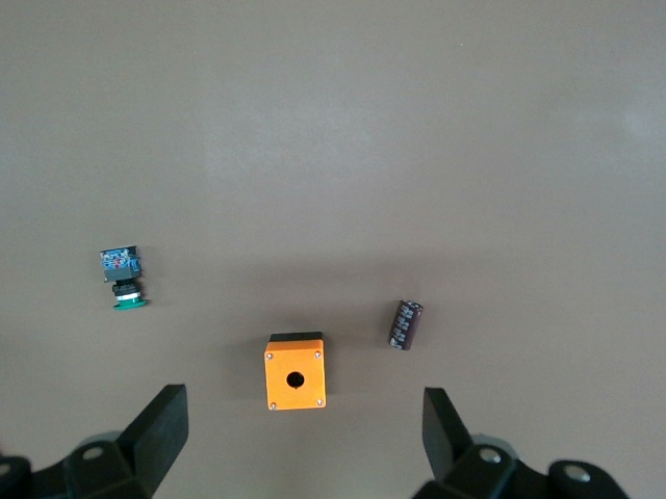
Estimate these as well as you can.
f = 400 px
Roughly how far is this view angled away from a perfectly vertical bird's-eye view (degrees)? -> Approximately 9°.
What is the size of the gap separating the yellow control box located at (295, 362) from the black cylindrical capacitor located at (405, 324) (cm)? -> Approximately 9 centimetres.
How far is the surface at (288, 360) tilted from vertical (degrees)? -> Approximately 86°.
